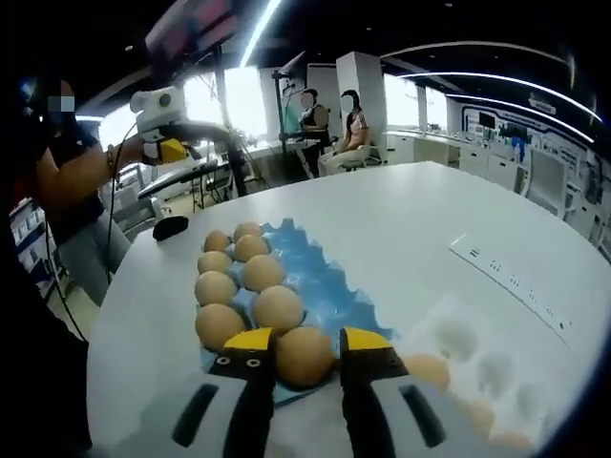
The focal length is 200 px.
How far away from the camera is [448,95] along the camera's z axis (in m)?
4.417

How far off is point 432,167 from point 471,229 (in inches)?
19.79

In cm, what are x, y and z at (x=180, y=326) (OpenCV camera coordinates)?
(-14.5, 10.6, 17.7)

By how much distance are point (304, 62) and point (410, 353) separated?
172.6 cm

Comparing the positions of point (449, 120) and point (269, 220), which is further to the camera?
point (449, 120)

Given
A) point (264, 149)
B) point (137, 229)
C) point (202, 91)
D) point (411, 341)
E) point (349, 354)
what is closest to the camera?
point (349, 354)

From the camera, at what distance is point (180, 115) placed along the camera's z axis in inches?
8.85

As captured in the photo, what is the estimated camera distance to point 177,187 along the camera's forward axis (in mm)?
3568

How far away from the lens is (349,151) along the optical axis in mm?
1836

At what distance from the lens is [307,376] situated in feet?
0.328

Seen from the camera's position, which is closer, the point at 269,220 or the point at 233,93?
the point at 269,220

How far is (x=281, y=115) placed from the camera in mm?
1463

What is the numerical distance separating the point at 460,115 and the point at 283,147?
7503mm

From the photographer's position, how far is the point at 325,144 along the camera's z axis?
213.4 centimetres

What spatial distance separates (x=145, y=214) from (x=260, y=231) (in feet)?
5.672

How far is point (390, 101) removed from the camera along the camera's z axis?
425.8cm

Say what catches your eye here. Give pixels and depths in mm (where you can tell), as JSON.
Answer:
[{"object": "white tray", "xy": [477, 373]}, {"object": "blue egg tray", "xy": [330, 286], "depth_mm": 185}, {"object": "white table", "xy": [411, 209], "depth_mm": 360}]

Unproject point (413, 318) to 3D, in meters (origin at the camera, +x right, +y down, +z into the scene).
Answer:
(0.103, 0.083, 0.164)
